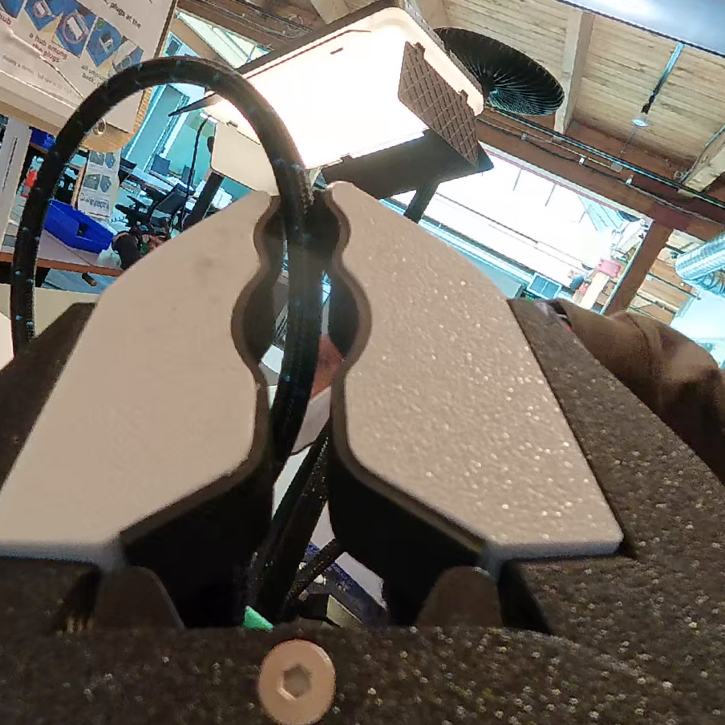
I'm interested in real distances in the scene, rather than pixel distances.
line length point [663, 594] to point [274, 617]: 242 mm
shallower of point [714, 42] and point [330, 482]: Point [330, 482]
nearest to cam (point [654, 374]|point [97, 352]): Point [97, 352]
distance camera to point [274, 617]: 286 mm
